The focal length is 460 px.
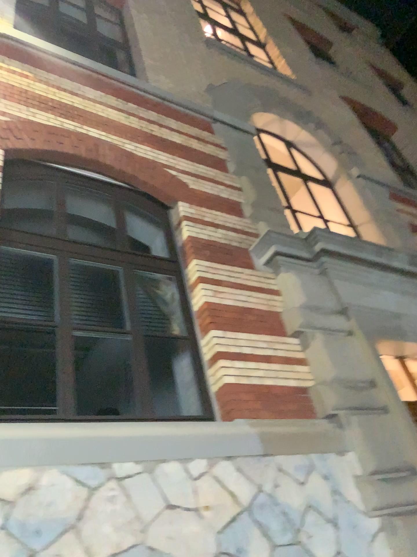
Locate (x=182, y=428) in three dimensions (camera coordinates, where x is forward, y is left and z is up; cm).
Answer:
(303, 16, -102)

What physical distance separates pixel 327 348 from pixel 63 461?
263cm

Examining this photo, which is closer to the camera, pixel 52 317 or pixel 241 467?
pixel 241 467

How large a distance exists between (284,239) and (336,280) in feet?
2.32

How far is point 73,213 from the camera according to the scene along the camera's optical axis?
14.2 feet

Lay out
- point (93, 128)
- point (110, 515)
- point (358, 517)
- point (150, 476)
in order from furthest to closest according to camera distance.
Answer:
point (93, 128) → point (358, 517) → point (150, 476) → point (110, 515)

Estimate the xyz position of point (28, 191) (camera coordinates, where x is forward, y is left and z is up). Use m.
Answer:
(4.32, 1.68, 0.76)

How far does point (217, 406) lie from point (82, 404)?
3.28ft

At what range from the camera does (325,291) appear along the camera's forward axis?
15.6ft

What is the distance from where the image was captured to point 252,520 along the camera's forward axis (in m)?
2.88

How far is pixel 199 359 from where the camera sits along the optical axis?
379cm

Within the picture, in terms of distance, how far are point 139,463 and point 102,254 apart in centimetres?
194

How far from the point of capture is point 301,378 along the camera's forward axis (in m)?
4.02

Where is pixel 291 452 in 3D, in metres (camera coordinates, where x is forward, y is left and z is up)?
(3.37, -0.61, -1.31)

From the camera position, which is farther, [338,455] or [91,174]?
[91,174]

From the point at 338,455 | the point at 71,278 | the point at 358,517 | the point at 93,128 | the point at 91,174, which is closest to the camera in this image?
the point at 358,517

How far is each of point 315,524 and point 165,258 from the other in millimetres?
2647

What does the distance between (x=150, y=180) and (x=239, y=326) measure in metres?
1.81

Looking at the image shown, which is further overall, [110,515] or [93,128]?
[93,128]

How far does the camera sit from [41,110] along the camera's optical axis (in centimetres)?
452

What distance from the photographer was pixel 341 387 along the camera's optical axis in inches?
159

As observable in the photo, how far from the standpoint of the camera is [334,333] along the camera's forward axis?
444cm

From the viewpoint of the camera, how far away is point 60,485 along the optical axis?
2420 mm
